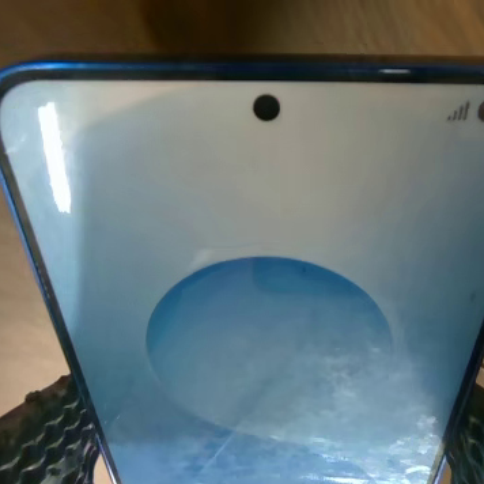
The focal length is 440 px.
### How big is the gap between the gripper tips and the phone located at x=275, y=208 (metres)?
roughly 0.052 m

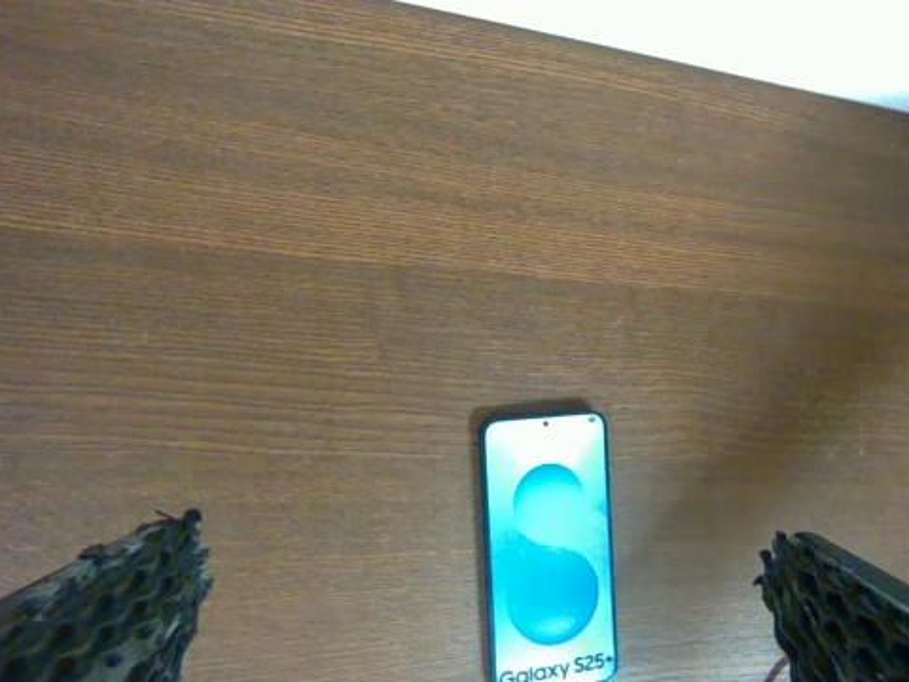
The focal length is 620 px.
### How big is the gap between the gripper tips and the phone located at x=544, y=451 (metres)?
roughly 0.257 m

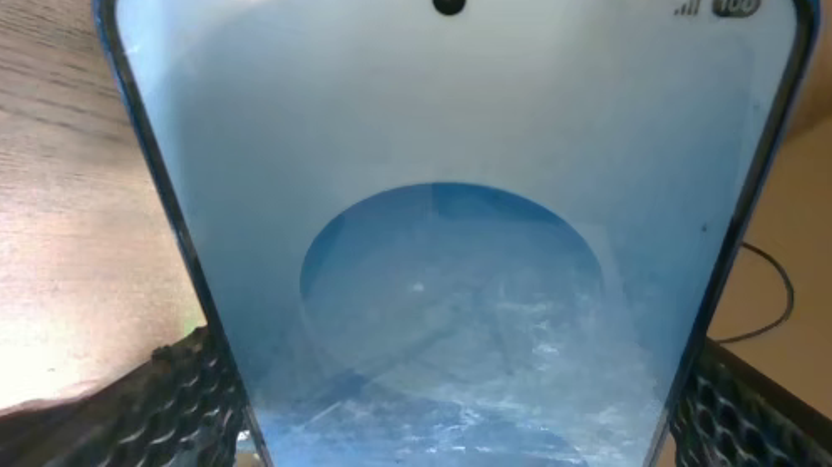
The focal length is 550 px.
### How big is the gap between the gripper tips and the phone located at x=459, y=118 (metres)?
roughly 0.051 m

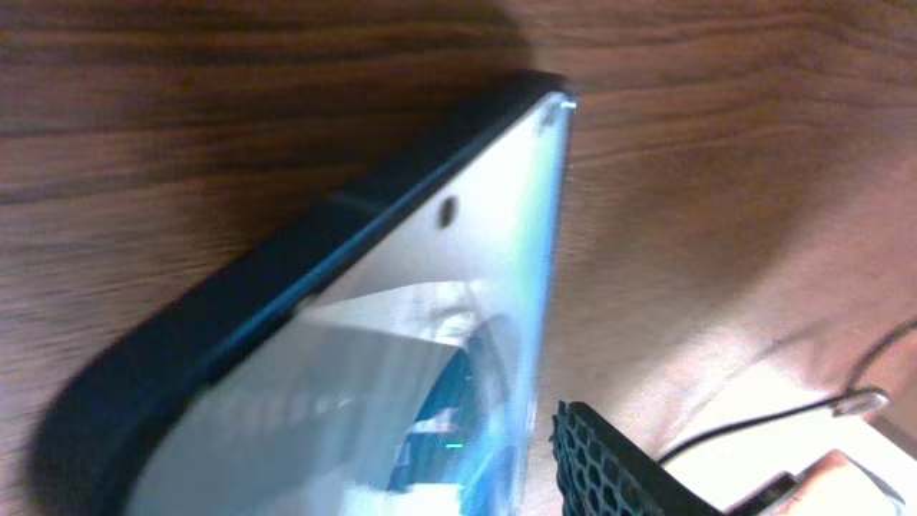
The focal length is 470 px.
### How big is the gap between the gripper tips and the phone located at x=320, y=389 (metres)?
roughly 0.032 m

